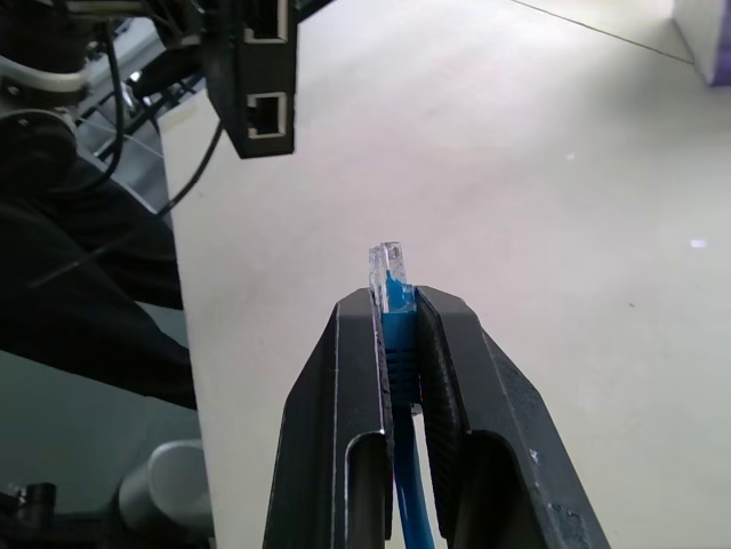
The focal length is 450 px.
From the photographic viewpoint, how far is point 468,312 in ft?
0.278

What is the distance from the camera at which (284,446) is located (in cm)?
6.3

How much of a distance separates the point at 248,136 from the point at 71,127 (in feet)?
0.545

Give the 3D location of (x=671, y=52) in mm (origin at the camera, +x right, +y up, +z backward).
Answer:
(222, 158, -318)

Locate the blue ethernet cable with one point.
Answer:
(399,332)

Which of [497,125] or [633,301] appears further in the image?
[497,125]

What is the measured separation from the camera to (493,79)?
0.394 metres

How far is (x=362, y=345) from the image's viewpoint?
0.237ft

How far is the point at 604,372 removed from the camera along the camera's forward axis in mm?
210

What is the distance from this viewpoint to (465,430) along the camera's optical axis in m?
0.060

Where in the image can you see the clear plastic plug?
[387,265]

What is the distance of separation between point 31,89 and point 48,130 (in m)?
0.024

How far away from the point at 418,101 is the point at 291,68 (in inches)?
11.99

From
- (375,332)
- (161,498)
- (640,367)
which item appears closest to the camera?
(375,332)

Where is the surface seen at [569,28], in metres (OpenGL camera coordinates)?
(0.186, 0.218, -0.396)

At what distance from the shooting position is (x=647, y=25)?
350 millimetres

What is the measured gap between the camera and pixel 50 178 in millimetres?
270

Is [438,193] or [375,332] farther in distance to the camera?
[438,193]
